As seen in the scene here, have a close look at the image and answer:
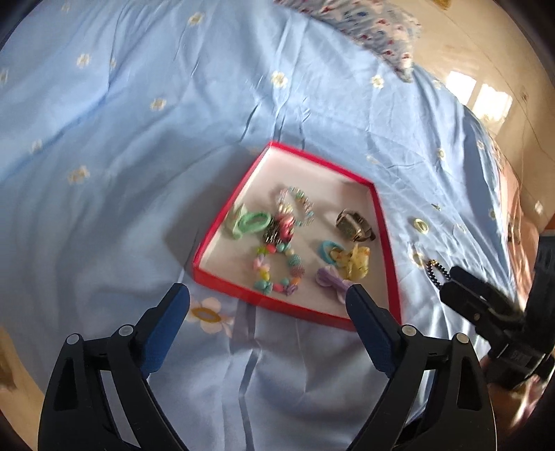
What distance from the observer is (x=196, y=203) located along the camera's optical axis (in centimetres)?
24.3

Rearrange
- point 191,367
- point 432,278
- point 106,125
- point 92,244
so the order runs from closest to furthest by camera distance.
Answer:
point 191,367, point 92,244, point 432,278, point 106,125

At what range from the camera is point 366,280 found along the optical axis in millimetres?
236

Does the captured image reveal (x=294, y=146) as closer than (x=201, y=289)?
No

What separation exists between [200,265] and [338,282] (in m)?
0.14

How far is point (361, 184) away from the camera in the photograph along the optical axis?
1.247 feet

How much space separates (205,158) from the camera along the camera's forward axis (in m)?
0.31

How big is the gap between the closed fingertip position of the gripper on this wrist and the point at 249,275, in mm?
79

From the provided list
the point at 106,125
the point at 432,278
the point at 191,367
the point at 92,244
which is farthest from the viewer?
the point at 106,125

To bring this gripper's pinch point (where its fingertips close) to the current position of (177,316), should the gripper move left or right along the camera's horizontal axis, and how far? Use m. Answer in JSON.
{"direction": "left", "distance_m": 0.042}

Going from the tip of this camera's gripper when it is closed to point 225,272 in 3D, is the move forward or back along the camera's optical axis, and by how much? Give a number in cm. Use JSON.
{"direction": "forward", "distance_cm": 7.2}

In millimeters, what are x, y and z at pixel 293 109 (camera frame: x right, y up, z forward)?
(68, 316, 507)

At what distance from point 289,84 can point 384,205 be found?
1.303 ft

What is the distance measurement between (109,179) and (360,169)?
18.78 inches

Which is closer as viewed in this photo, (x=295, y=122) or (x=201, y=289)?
(x=201, y=289)

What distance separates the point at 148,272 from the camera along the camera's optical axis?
17.2 cm

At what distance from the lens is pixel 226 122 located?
47.1 cm

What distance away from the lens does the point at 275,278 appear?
212 mm

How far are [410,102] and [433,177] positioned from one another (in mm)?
263

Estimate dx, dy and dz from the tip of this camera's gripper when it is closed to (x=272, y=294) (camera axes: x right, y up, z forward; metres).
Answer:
(0.005, -0.029, 0.068)

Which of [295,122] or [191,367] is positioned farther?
[295,122]

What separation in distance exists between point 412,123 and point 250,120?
1.723 feet

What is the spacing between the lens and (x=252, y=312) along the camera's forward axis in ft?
0.61

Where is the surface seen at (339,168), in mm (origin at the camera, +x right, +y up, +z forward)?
(133, 111, 375)

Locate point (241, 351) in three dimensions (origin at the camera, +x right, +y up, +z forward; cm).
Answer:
(-1.9, -9.1, 13.9)

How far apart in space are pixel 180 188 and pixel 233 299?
15.1 centimetres

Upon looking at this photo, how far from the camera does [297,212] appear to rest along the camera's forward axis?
292 mm
